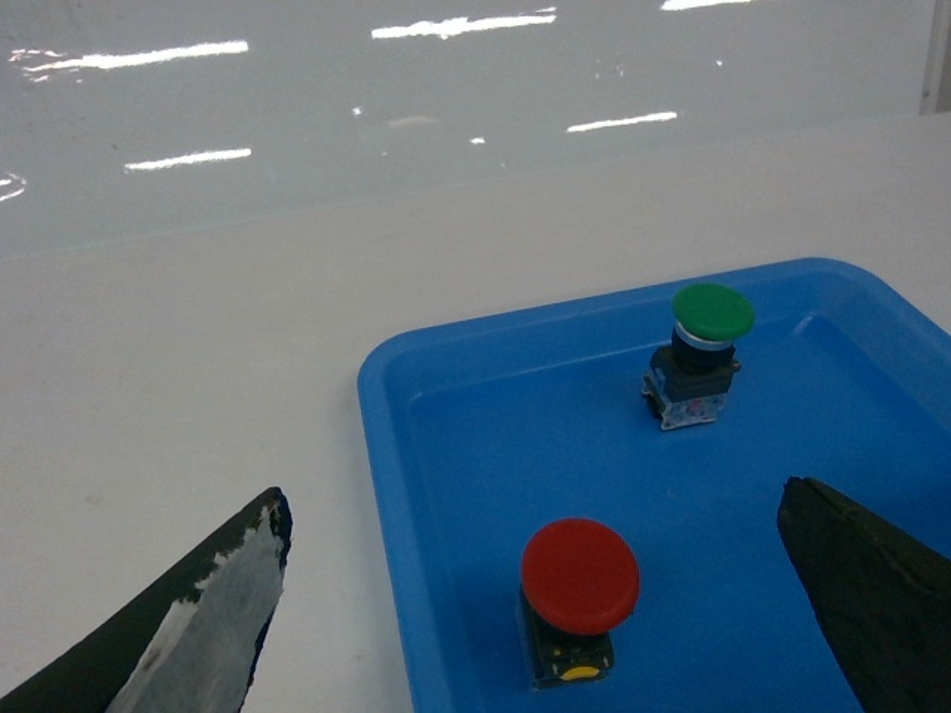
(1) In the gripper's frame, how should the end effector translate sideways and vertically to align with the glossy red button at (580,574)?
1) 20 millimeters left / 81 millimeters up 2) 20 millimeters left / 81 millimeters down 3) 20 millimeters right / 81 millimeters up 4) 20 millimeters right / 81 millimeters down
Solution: 4
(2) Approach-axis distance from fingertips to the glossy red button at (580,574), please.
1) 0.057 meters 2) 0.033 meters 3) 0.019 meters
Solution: 1
